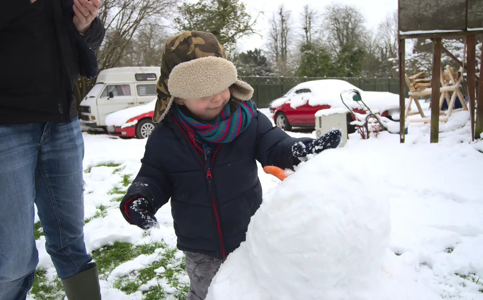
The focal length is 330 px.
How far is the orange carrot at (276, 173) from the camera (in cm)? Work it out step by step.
Opposite edges: (264, 166), (286, 177)
True size ≈ 8.3 cm
Apparent size = √((286 - 264)² + (177 - 166)²) = 25 px
Distance from the camera = focal length · true size / apparent size = 330 · 8.3 / 25 = 109.6 cm
